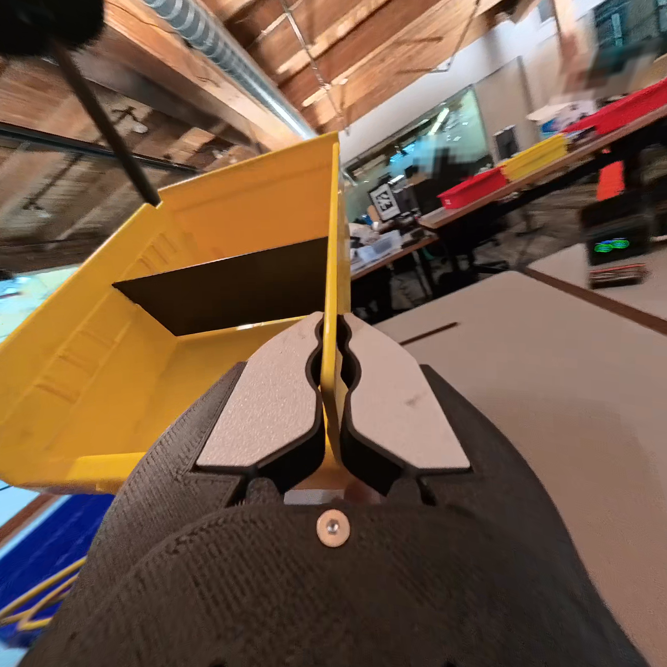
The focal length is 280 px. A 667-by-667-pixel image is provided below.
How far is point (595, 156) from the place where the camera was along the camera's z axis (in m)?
1.423

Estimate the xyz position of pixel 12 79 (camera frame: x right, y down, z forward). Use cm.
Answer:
(-285.2, -225.9, 248.8)

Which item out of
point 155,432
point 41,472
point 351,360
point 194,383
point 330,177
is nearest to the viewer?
point 351,360

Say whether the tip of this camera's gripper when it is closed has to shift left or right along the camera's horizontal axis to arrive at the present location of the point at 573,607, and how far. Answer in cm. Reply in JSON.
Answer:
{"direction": "right", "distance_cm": 3.7}

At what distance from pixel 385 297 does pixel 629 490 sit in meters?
2.013

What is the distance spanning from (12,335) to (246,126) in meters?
4.807

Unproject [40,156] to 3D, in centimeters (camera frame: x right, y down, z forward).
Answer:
(-334.6, -202.7, 319.9)

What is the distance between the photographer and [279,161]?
0.935 ft

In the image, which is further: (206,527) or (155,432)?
(155,432)

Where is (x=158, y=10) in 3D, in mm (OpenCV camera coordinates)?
(-1093, -2020, 1748)

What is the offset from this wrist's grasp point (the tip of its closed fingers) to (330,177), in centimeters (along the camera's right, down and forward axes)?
(-0.3, -15.6, 14.9)

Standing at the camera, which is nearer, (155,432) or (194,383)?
(155,432)

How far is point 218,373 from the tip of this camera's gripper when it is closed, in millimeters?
150

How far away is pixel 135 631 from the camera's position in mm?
39

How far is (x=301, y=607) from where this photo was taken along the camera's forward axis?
4.1cm

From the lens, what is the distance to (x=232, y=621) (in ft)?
0.132

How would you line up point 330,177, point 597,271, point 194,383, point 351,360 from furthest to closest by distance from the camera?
point 597,271 → point 330,177 → point 194,383 → point 351,360

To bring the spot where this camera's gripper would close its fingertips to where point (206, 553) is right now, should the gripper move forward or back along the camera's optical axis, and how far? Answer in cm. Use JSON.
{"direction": "back", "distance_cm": 9.8}

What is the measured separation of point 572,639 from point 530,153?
1968 millimetres

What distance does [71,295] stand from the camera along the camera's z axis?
0.210 meters

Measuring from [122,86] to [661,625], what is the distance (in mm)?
2912

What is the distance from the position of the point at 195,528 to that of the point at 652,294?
20.44 inches

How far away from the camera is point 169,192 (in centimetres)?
30.7

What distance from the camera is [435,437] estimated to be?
2.77 inches

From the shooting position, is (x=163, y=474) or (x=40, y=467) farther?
(x=40, y=467)

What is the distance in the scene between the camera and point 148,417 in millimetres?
235

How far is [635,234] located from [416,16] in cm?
571.9
